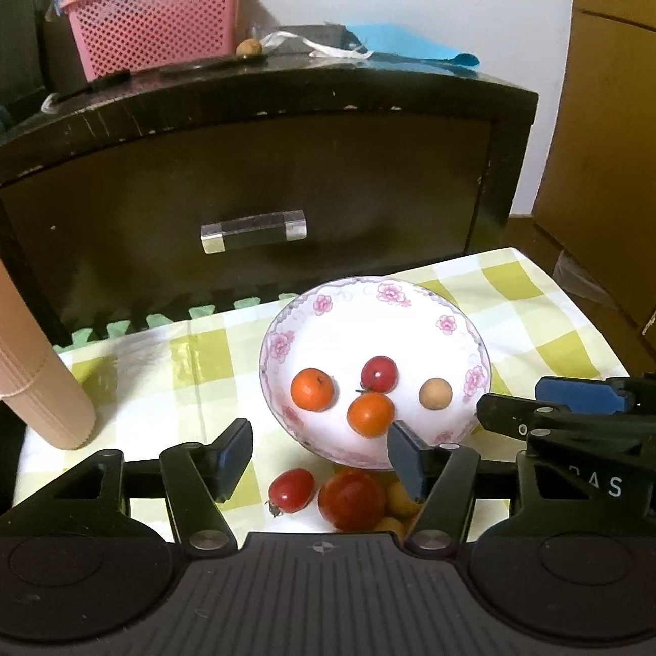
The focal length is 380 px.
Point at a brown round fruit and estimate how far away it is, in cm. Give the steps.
Pixel: (437, 392)
Opposite edges: (435, 378), (435, 410)
Size in pixels = 410 - 378 = 32 px
Real size ≈ 2.4 cm
Depth = focal length × real size / size in pixels = 380 × 2.4 / 32 = 28.5 cm
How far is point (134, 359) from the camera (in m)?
0.317
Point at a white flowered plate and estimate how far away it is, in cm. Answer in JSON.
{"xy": [336, 326], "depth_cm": 33.0}
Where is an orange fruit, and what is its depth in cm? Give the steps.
Pixel: (311, 388)
Opposite edges: (290, 389), (333, 389)
Size in pixels = 333 - 290 = 43 px
Real size ≈ 3.1 cm
Depth = focal length × real size / size in pixels = 380 × 3.1 / 43 = 27.4 cm
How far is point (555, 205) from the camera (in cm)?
74.6
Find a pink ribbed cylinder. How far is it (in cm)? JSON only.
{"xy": [44, 388], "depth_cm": 20.4}
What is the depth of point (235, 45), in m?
0.360
